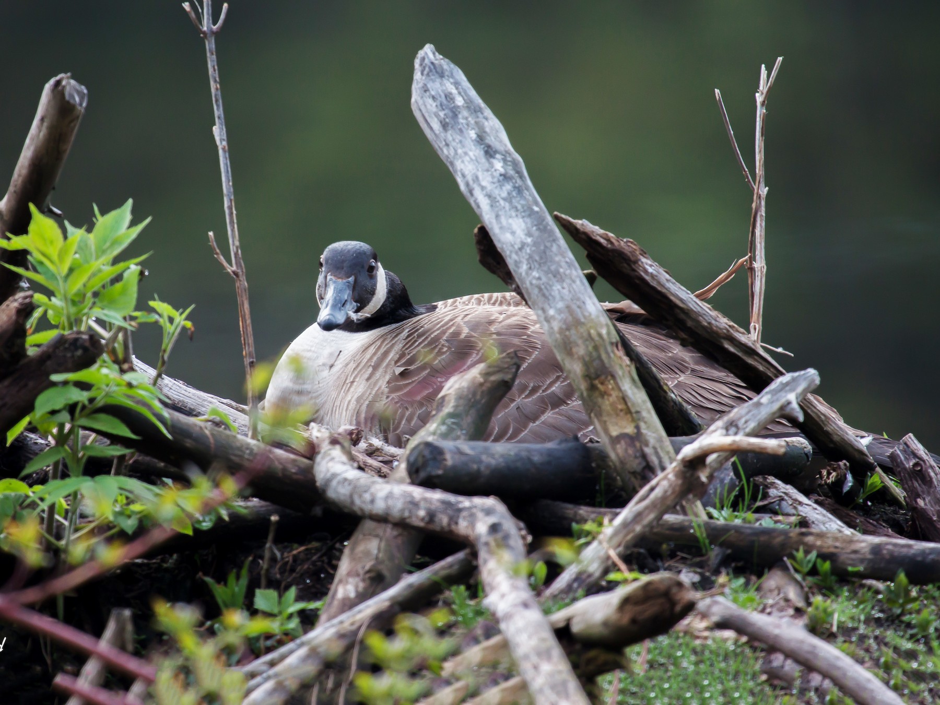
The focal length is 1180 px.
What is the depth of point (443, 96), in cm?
106.6
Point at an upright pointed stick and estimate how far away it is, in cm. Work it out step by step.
Position in the image: (756, 200)
Edges: (756, 341), (762, 65)
Size in the image = sqrt((762 - 756)^2 + (341 - 65)^2) = 276 px
Actual size: about 30.8 cm
Depth = focal length * actual size / size in the image = 1180 * 30.8 / 276 = 131.7 cm
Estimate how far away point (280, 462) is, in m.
0.922
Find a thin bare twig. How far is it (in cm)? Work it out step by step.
Position in the image: (733, 140)
Edges: (714, 89), (752, 190)
Size in the image = sqrt((752 - 714)^2 + (190 - 89)^2) = 108 px
Actual size: about 12.0 cm
Depth = focal length * actual size / size in the image = 1180 * 12.0 / 108 = 131.1 cm
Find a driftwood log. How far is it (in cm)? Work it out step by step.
Position in the image: (543, 292)
Edges: (419, 51), (656, 473)
Size in the image = sqrt((656 - 419)^2 + (473 - 51)^2) = 484 px
Actual size: about 41.0 cm
Depth = focal length * actual size / size in the image = 1180 * 41.0 / 484 = 100.0 cm
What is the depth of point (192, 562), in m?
0.959
